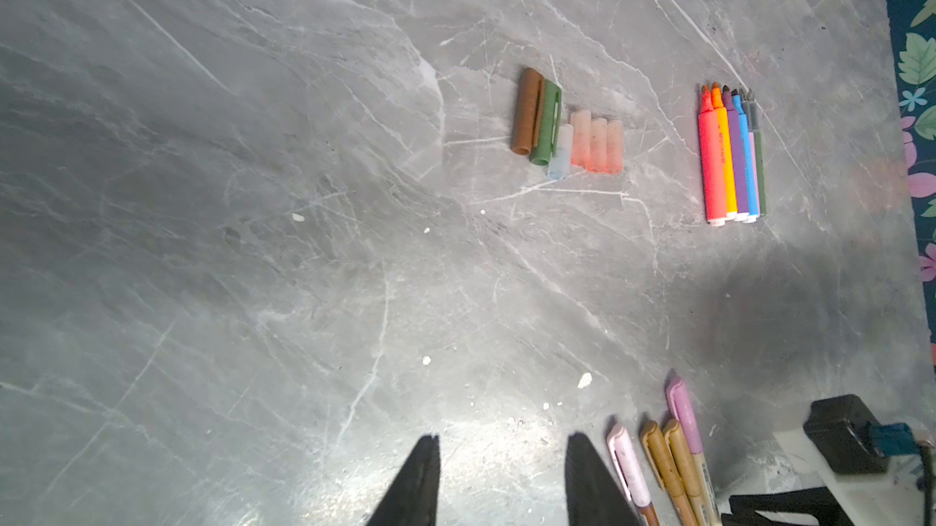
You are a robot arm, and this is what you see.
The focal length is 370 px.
1. hmm, the pink cap at pixel x=680, y=405... left of my hand or right?
1. left 2. right
2
2. How much reach is still needed along the approach axis to get level with the pink cap at pixel x=680, y=405?
1. 256 mm 2. 152 mm 3. 91 mm 4. 54 mm
2
